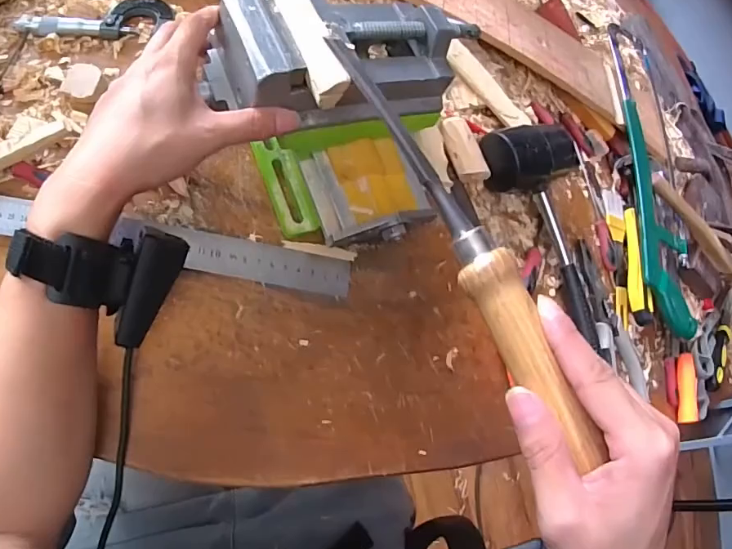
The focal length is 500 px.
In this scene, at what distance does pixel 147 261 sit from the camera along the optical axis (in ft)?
0.858

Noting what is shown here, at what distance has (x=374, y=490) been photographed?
566 millimetres

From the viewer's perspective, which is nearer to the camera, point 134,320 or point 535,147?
point 134,320

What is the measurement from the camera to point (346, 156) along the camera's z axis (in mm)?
344

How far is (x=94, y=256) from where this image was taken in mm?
226

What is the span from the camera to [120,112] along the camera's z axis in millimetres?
234

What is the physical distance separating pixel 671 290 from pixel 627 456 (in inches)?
14.81

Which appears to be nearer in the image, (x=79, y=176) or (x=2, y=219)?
(x=79, y=176)

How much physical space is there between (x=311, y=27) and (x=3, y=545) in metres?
0.335

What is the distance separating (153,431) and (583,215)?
0.451 meters

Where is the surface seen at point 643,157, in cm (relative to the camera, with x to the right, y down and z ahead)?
(32.6, -13.4, 50.7)

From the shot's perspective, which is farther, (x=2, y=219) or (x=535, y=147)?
(x=535, y=147)

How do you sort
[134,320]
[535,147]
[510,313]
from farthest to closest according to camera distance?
[535,147] > [134,320] > [510,313]

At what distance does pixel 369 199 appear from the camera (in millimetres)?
343

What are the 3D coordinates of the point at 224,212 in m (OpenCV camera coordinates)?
(-0.101, -0.045, 0.349)

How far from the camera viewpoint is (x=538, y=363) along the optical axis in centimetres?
21.3

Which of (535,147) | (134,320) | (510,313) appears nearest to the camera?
(510,313)

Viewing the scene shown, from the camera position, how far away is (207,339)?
0.318 m

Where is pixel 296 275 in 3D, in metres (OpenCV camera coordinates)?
(-0.049, 0.001, 0.354)

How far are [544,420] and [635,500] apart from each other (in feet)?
0.181

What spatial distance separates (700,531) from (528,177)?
196.1 centimetres

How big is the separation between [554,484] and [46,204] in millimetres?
272

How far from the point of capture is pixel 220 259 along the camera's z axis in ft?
1.098
